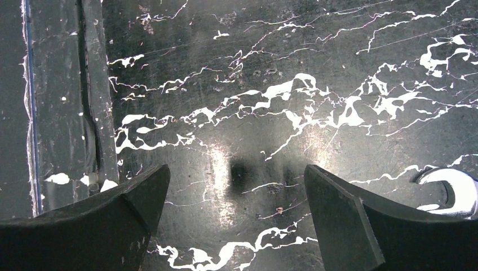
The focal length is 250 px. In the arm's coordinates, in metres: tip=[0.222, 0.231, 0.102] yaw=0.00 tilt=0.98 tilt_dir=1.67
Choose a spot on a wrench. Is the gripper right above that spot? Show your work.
Wrench: at (460, 183)
Where the gripper would land: (250, 166)
Offset right in the image ≈ 0.179 m
Offset up in the image ≈ -0.016 m
Image right, in the arm's axes = (cos(yaw), sin(yaw)) = (cos(0.00), sin(0.00)) = (1.000, 0.000)
Image up, in the arm's axes = (-sin(yaw), cos(yaw)) = (0.000, 1.000)
Move = offset right * image right + offset up * image up = 0.179 * (1.000, 0.000) + (-0.016) * (0.000, 1.000) = (0.179, -0.016) m
New position = tip + move = (0.222, 0.231) + (0.179, -0.016) = (0.401, 0.215) m
Length of the move = sqrt(0.179^2 + (-0.016)^2) = 0.180 m
Lined up (within 0.02 m)? 0.180 >= 0.02, so no
